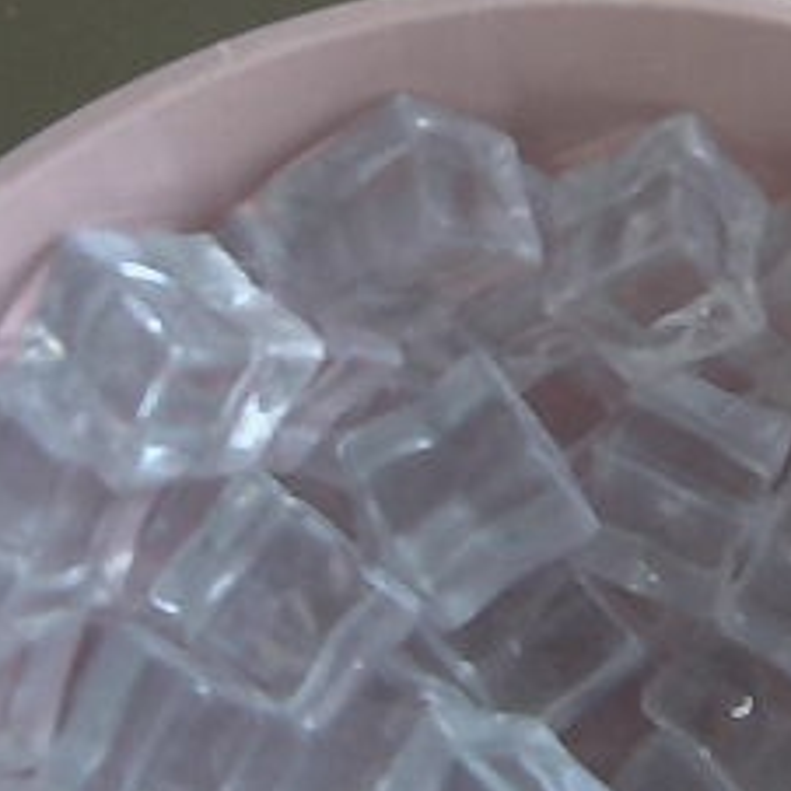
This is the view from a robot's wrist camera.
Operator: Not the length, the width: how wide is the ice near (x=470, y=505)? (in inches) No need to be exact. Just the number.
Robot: 1
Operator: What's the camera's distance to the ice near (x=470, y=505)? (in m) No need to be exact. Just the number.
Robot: 0.20
